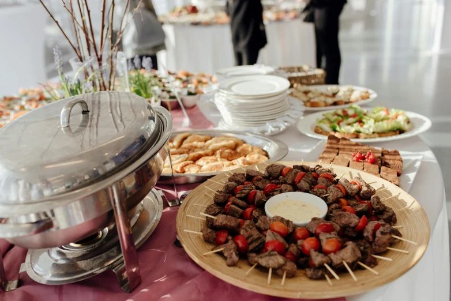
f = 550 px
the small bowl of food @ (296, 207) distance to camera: 91.1 cm
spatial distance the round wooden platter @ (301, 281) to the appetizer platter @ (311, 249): 5.2 cm
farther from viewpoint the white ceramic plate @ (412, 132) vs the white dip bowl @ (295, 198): the white ceramic plate
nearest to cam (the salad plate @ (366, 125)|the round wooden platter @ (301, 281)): the round wooden platter
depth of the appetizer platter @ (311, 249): 79.2 cm
